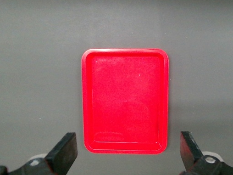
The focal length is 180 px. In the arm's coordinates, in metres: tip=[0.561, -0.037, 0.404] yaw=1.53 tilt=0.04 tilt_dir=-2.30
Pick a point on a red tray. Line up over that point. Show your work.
Red tray: at (125, 99)
Where the gripper would land: (141, 88)
Gap right in the picture ≈ -0.052 m
Gap up in the picture ≈ -0.035 m
Picture right, in the arm's axes = (cos(yaw), sin(yaw)) = (cos(1.53), sin(1.53)) = (0.041, 0.999)
Picture up, in the arm's axes = (-sin(yaw), cos(yaw)) = (-0.999, 0.041)
Move = gap right * picture right + gap up * picture up = -0.052 * (0.041, 0.999) + (-0.035) * (-0.999, 0.041) = (0.033, -0.053) m
New position = tip + move = (0.561, -0.037) + (0.033, -0.053) = (0.594, -0.090) m
Distance to move = sqrt(0.033^2 + (-0.053)^2) = 0.062 m
Already lined up (within 0.02 m)? 0.062 >= 0.02, so no
